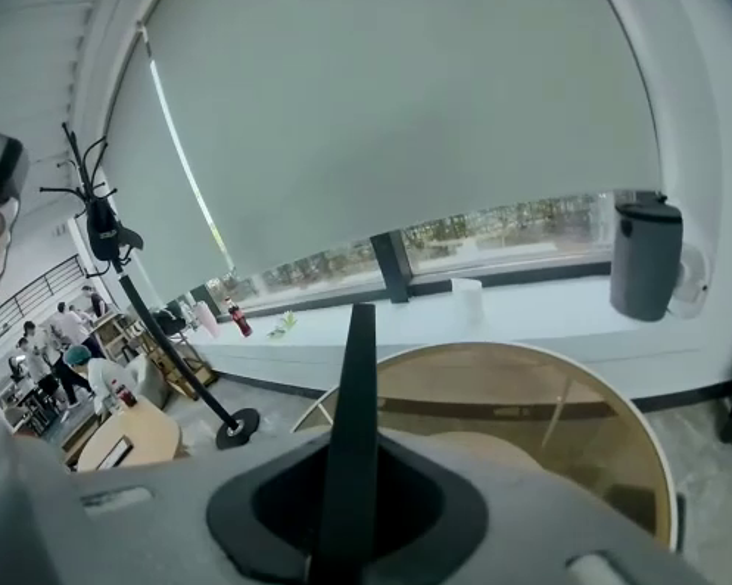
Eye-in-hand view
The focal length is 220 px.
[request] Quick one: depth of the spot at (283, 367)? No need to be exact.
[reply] 42 in
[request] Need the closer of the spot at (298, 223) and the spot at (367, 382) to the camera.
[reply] the spot at (367, 382)
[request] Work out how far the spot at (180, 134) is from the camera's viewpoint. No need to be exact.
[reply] 33 in
